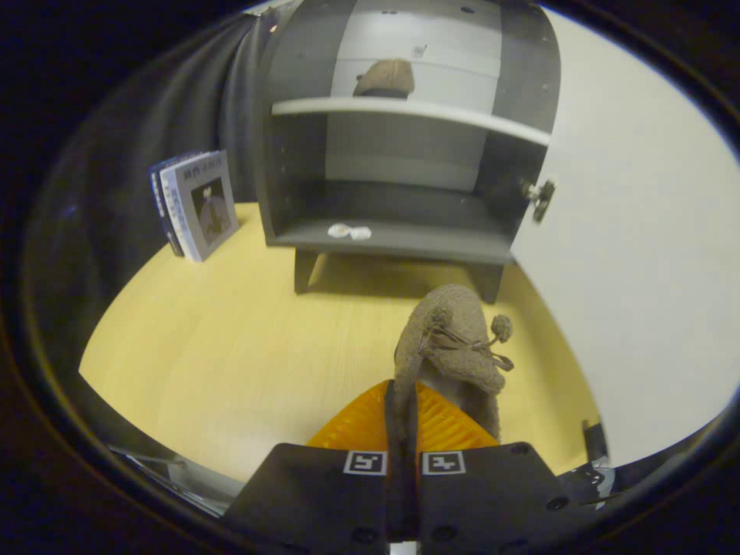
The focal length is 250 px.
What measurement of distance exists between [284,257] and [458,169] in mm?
416

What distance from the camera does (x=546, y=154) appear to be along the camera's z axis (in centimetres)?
20.7

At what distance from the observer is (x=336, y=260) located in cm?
45.7

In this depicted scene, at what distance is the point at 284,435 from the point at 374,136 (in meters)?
0.578

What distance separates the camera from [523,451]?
0.170 feet

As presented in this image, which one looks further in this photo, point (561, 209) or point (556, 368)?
point (556, 368)

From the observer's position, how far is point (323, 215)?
353 millimetres

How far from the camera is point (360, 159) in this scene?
0.479 m

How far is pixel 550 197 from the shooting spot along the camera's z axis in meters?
0.212

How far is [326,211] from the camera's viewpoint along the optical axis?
1.200 feet

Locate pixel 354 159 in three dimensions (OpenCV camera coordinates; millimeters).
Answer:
(-41, -283, 480)

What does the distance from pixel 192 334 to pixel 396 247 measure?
334 mm

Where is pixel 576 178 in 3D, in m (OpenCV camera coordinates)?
(0.195, -0.117, 0.167)

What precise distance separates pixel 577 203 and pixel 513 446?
0.241m

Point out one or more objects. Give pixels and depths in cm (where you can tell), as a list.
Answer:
- hinge (541, 196): 22.9 cm
- wooden table (230, 348): 29.3 cm
- brown shoe (457, 348)
- shoe cabinet (398, 154): 47.0 cm

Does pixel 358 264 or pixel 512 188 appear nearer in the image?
pixel 512 188

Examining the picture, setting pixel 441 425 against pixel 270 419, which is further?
pixel 270 419

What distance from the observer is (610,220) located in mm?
131
